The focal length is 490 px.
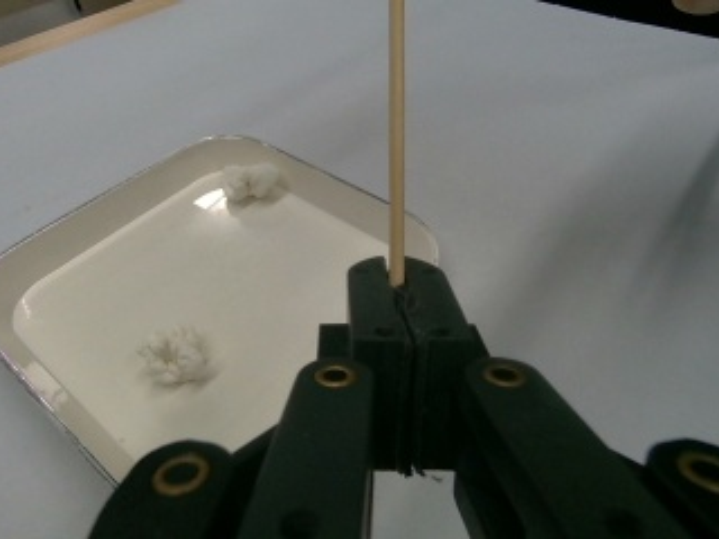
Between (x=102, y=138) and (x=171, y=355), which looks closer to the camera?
(x=171, y=355)

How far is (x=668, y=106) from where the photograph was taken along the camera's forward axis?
31.0 centimetres

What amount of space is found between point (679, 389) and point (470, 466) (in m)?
0.15

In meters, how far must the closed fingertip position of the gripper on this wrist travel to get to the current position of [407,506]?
0.08

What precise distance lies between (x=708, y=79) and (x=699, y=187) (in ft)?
0.41

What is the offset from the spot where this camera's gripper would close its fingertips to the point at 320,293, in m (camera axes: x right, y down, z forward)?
(-0.022, 0.002, 0.094)

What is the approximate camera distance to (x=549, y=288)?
0.21m

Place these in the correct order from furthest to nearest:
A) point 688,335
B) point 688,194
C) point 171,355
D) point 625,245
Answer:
point 688,194 → point 625,245 → point 688,335 → point 171,355

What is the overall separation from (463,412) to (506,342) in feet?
0.42

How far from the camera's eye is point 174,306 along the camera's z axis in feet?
0.66

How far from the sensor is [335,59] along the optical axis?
361 mm

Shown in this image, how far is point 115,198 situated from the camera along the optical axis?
22.8cm

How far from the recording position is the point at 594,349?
19.2 centimetres

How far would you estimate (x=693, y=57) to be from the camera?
1.156 feet

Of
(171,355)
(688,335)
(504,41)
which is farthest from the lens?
(504,41)

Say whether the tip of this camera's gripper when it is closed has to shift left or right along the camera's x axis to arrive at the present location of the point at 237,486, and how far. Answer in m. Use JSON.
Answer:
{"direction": "left", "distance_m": 0.020}

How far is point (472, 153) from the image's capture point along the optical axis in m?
0.28

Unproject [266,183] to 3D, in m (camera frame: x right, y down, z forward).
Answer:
(-0.046, -0.043, 0.240)

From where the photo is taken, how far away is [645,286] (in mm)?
213

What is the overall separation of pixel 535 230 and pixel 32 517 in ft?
0.75

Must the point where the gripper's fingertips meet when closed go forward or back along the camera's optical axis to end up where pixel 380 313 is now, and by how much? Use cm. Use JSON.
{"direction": "back", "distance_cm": 2.7}

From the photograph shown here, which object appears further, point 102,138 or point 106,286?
point 102,138

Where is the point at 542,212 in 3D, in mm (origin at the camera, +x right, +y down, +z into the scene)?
(91, -28, 245)

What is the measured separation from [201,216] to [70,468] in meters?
0.12

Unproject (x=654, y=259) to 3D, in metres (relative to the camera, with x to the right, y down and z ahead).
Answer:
(0.133, -0.005, 0.224)

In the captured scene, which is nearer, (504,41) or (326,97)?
(326,97)
